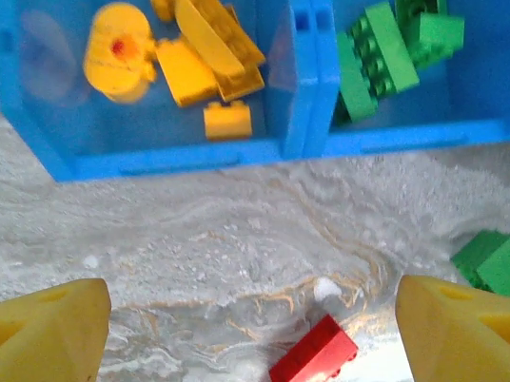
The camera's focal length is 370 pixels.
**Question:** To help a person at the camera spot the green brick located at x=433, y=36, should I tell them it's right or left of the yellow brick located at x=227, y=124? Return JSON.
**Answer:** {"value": "right"}

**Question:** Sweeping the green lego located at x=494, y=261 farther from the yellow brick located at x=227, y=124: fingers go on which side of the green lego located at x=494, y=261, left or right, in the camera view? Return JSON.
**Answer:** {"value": "left"}

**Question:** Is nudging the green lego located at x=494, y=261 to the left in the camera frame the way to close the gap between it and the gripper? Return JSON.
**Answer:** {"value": "yes"}

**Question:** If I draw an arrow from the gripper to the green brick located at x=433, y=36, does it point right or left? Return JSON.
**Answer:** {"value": "right"}

